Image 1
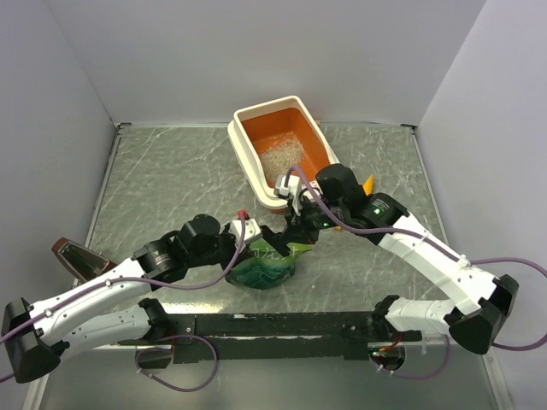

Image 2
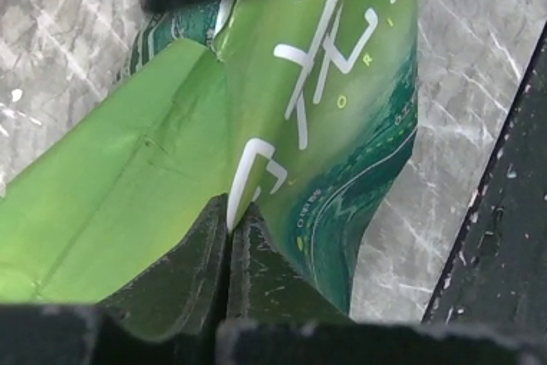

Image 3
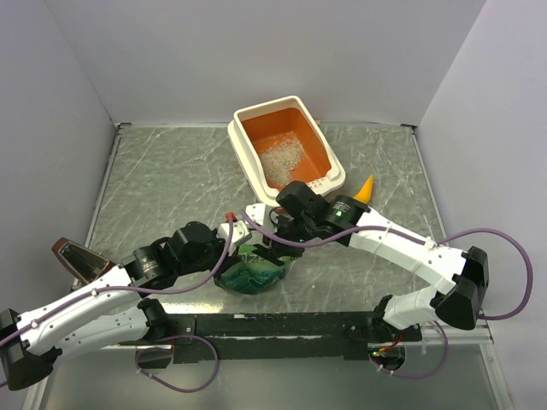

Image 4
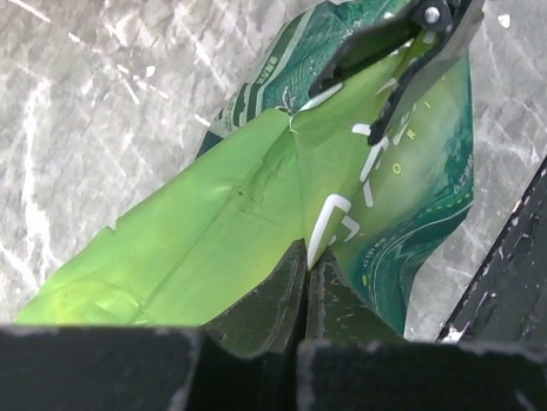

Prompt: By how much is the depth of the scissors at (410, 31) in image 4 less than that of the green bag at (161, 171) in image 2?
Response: 4 cm

